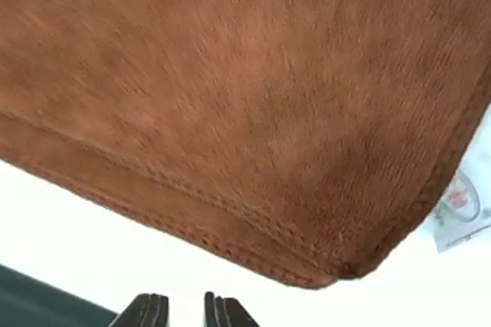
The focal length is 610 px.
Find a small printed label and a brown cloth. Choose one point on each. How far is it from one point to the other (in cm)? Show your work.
Small printed label: pixel (462, 213), depth: about 19.4 cm
Brown cloth: pixel (253, 51), depth: about 18.2 cm
Gap across the image: about 8.4 cm
Depth gap = 19.4 - 18.2 = 1.2 cm
Total distance = sqrt(gap across the image^2 + depth gap^2) = sqrt(8.4^2 + 1.2^2) = 8.5 cm
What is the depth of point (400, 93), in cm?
17.6
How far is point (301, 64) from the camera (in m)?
0.180
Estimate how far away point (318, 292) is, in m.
0.223
